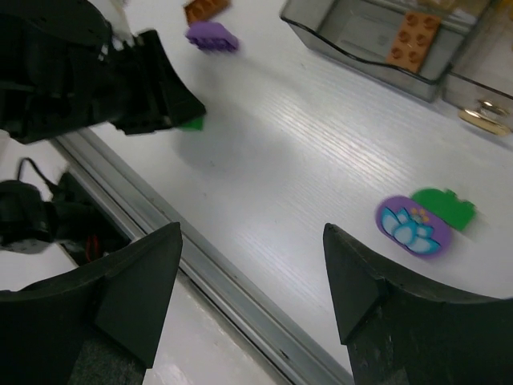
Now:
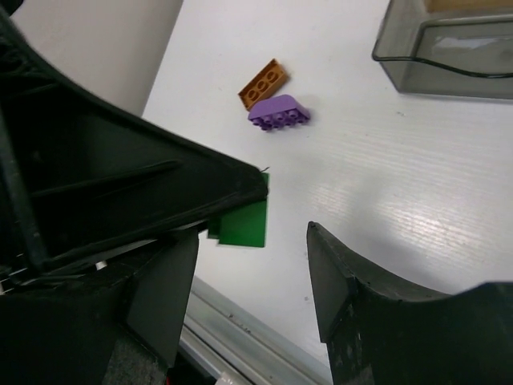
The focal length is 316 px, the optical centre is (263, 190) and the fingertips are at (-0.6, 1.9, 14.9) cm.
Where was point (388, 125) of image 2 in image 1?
[292, 72]
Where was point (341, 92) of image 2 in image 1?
[266, 32]
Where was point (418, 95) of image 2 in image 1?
[319, 53]
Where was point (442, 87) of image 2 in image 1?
[334, 54]
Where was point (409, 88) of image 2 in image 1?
[313, 46]
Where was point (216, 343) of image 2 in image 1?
[140, 220]
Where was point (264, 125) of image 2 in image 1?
[198, 45]
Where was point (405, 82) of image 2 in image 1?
[311, 41]
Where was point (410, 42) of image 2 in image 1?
[326, 5]
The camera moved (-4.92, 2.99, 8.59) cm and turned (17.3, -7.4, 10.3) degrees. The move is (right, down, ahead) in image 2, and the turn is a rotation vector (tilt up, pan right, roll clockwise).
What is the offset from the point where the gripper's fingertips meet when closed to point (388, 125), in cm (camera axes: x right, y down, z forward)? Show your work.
Match in image 1: (292, 72)
Lens distortion: small
With the camera's turn undone = (292, 72) rotated by (-17.3, 7.4, -10.3) degrees = (318, 164)
Disparity in x = 318 - 388 = -70 px
Pixels from centre = 318 - 263 = 55 px
Depth = (focal length · move right - pixels from centre · move ahead) / disparity = (316 · (-4.92) - 55 · 8.59) / (-70) = (-1554.72 - 472.45) / (-70) = -2027.17 / (-70) = 29.0 cm
Right of the camera = (x - centre x) · depth / focal length = (388 - 263) · 29.0 / 316 = 11.5 cm
Down from the camera = (y - centre y) · depth / focal length = (125 - 190) · 29.0 / 316 = -6.0 cm
Offset = (right, down, depth) - fingertips = (11.5, -6.0, 29.0) - (-0.6, 1.9, 14.9) = (12.1, -7.9, 14.1) cm
Is that point where the fingertips would close? no
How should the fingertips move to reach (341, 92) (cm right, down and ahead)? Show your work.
Match in image 1: (266, 32)
Lens distortion: small
With the camera's turn undone = (266, 32) rotated by (-17.3, 7.4, -10.3) degrees = (287, 136)
Disparity in x = 287 - 341 = -54 px
Pixels from centre = 287 - 263 = 24 px
Depth = (focal length · move right - pixels from centre · move ahead) / disparity = (316 · (-4.92) - 24 · 8.59) / (-54) = (-1554.72 - 206.16) / (-54) = -1760.88 / (-54) = 32.6 cm
Right of the camera = (x - centre x) · depth / focal length = (341 - 263) · 32.6 / 316 = 8.0 cm
Down from the camera = (y - centre y) · depth / focal length = (92 - 190) · 32.6 / 316 = -10.1 cm
Offset = (right, down, depth) - fingertips = (8.0, -10.1, 32.6) - (-0.6, 1.9, 14.9) = (8.6, -12.0, 17.7) cm
Is that point where the fingertips would close? no
